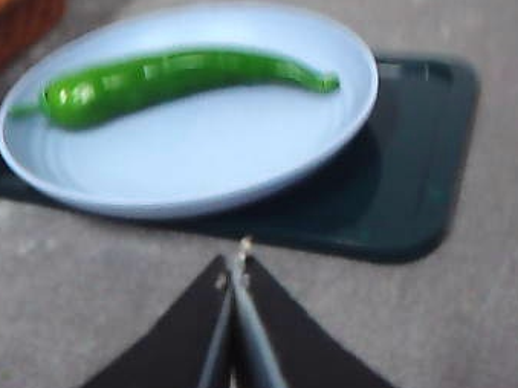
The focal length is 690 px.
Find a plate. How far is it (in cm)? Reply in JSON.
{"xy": [213, 150], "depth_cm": 35.4}
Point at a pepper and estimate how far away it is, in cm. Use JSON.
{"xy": [80, 100], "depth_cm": 36.6}
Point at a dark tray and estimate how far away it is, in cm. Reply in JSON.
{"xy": [379, 203], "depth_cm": 30.9}
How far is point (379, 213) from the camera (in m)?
0.303
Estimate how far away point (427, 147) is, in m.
0.337
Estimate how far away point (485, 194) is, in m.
0.308
